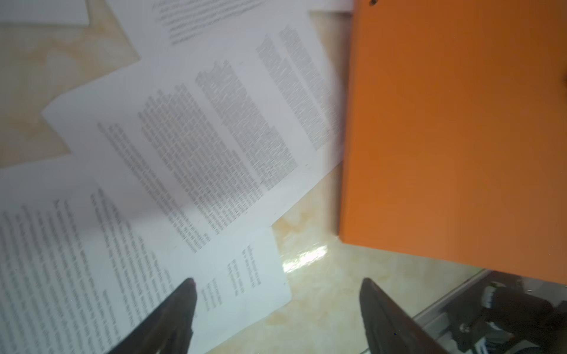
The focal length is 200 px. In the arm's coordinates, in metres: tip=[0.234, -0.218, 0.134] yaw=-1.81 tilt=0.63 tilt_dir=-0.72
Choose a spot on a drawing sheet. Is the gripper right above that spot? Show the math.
Drawing sheet: at (203, 135)
Going straight down, the gripper lands at: (236, 237)
Error right in the image ≈ -0.036 m
Error up in the image ≈ 0.101 m
Image right, in the arm's axes = (cos(yaw), sin(yaw)) = (cos(-1.81), sin(-1.81)) = (-0.237, -0.972)
Image up, in the arm's axes = (-sin(yaw), cos(yaw)) = (0.972, -0.237)
Move = error right × image right + error up × image up = -0.036 × (-0.237, -0.972) + 0.101 × (0.972, -0.237) = (0.107, 0.011) m
Goal = tip + move = (0.234, -0.218) + (0.107, 0.011) = (0.341, -0.207) m
Distance to move = √(0.107² + 0.011²) = 0.108 m
Lined up (within 0.02 m)? 0.108 ≥ 0.02, so no
